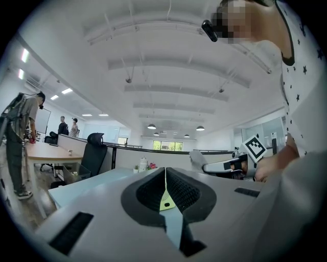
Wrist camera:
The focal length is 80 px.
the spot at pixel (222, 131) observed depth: 13 ft.
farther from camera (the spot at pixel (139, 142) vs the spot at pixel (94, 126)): The spot at pixel (139, 142).
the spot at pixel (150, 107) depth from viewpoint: 16 ft.
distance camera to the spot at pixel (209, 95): 11 ft.
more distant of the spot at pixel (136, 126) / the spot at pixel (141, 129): The spot at pixel (141, 129).
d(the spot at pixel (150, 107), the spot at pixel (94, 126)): 14 ft.
